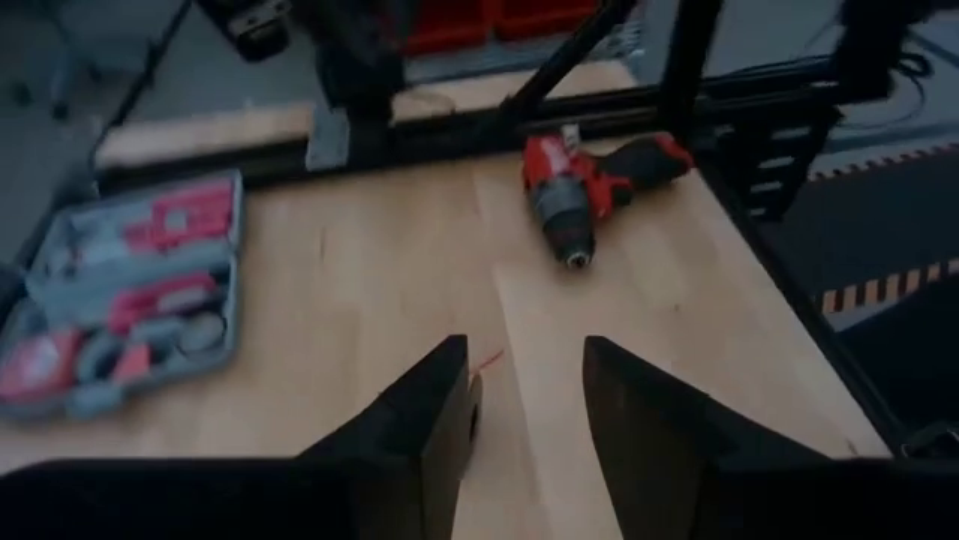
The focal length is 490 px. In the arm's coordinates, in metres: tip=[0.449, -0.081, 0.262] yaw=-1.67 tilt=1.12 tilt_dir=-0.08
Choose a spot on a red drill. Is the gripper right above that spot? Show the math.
Red drill: pixel (580, 185)
Where the gripper would land: below the picture
Error right in the picture ≈ 0.073 m
Error up in the picture ≈ 0.322 m
Picture right, in the arm's axes = (cos(yaw), sin(yaw)) = (cos(-1.67), sin(-1.67)) = (-0.099, -0.995)
Picture up, in the arm's axes = (-sin(yaw), cos(yaw)) = (0.995, -0.099)
Move = error right * picture right + error up * picture up = 0.073 * (-0.099, -0.995) + 0.322 * (0.995, -0.099) = (0.313, -0.105) m
Target = tip + move = (0.449, -0.081) + (0.313, -0.105) = (0.762, -0.186) m
Distance to move = sqrt(0.313^2 + (-0.105)^2) = 0.330 m
Lined up (within 0.02 m)? 0.330 >= 0.02, so no
